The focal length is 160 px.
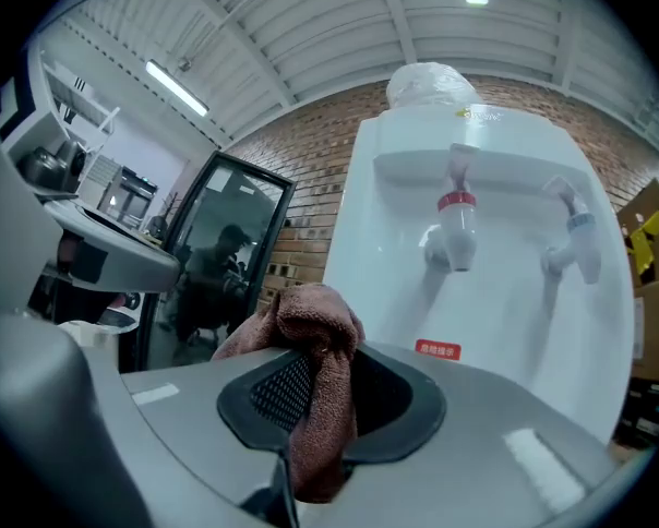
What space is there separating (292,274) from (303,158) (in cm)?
75.4

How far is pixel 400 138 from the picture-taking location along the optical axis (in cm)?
13.4

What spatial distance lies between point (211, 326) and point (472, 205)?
66.9cm

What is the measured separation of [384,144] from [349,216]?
0.09 meters

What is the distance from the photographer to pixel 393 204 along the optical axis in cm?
15.1

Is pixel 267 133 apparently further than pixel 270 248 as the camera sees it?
Yes

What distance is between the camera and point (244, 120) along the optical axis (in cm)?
197.9

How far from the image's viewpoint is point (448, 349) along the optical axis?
0.10m

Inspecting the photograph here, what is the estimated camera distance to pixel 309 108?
124.1 cm

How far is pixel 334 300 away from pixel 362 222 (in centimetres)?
6.9

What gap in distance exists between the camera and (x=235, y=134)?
2.28 meters

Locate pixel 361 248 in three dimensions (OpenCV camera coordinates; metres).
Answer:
(0.025, -0.012, 0.124)

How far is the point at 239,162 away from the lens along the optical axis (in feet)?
1.81

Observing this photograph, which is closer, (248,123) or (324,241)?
(324,241)

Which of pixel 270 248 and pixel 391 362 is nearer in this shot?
pixel 391 362

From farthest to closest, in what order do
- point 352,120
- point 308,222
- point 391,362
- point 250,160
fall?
point 250,160
point 352,120
point 308,222
point 391,362

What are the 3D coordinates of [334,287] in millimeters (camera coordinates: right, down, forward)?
(4, 18, 124)

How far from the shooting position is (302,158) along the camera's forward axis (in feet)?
3.08

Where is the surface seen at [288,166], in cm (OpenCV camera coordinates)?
(-27.4, -64.7, 98.2)

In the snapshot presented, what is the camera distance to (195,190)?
0.49 metres

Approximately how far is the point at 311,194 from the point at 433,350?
81.4 cm

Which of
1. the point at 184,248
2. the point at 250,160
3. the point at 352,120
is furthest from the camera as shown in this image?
the point at 250,160

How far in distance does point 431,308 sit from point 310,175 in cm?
92.1
